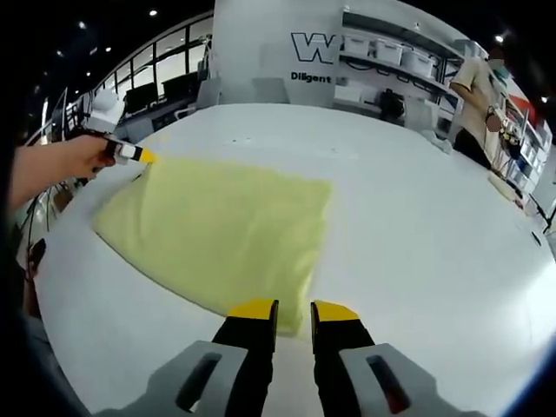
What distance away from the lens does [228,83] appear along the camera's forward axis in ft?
6.326

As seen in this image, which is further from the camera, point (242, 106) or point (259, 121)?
point (242, 106)

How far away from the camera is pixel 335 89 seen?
1480mm

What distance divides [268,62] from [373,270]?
271.2cm

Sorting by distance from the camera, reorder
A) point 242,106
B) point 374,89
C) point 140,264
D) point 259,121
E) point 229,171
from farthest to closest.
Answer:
point 374,89 → point 242,106 → point 259,121 → point 229,171 → point 140,264

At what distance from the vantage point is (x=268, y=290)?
14.2cm

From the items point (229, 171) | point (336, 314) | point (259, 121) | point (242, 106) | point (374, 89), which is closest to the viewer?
point (336, 314)

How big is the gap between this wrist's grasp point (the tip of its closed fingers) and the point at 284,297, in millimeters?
22

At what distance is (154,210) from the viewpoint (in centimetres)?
20.6

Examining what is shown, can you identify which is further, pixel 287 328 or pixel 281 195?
pixel 281 195

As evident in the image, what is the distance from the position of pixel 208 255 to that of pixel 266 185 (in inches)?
5.12

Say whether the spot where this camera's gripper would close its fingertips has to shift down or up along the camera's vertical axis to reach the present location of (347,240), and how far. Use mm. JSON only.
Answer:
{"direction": "up", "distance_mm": 30}

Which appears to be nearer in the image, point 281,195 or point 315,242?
point 315,242

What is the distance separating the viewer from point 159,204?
0.215 m

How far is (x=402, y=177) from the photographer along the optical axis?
0.314 meters

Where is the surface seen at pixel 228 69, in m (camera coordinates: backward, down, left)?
(-1.780, -1.998, 0.815)

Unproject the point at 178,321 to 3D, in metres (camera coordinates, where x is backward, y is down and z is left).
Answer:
(-0.119, 0.092, 0.097)

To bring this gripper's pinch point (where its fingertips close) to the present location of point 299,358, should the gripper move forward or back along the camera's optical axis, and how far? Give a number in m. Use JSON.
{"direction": "back", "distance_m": 0.019}

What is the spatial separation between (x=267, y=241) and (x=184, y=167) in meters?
0.238

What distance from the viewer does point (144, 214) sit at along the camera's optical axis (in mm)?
200

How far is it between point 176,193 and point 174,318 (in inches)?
7.16

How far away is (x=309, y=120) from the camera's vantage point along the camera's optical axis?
1.851ft

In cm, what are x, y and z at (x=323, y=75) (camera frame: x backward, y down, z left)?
(-184.0, -186.9, -45.4)

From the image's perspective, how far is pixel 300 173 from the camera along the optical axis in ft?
0.962

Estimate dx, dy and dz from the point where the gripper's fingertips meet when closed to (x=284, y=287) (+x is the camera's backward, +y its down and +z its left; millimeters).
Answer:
(-17, 3, 15)

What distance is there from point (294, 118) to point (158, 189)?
50.9 centimetres

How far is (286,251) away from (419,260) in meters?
0.159
